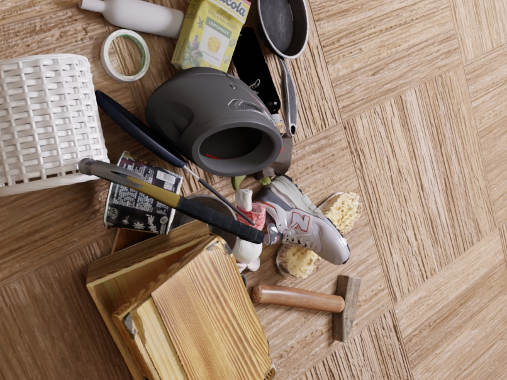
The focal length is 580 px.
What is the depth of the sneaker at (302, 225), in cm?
121.3
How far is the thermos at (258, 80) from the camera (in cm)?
115.7
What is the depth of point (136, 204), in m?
0.93
